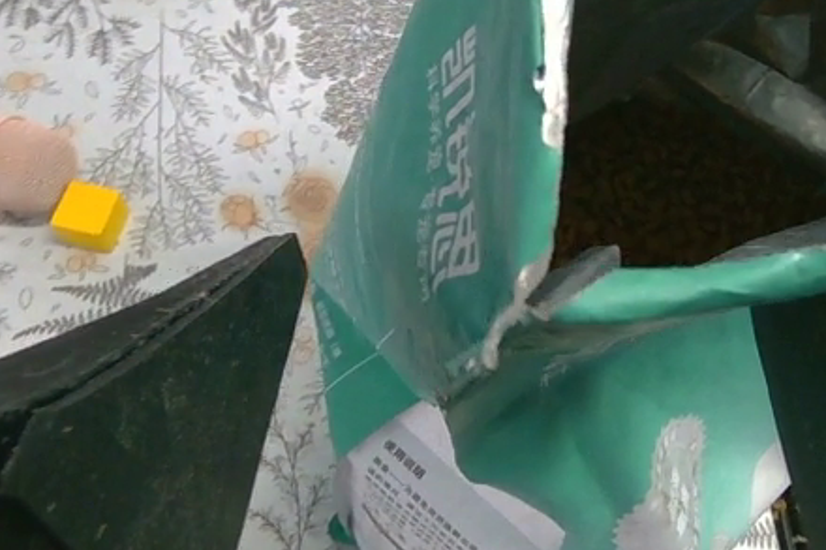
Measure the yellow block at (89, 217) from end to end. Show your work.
Actual size ≈ 3.1 cm
Edges: (82, 246), (97, 186)
Size in pixels = sqrt((97 - 82)^2 + (246 - 186)^2) = 62 px
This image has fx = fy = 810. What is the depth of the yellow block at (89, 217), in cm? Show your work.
Distance = focal length * actual size / size in pixels = 810 * 3.1 / 62 = 40.5 cm
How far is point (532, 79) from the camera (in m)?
0.080
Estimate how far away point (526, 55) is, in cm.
8.1
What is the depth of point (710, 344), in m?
0.197
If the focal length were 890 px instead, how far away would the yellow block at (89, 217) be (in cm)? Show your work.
Distance = focal length * actual size / size in pixels = 890 * 3.1 / 62 = 44.5 cm
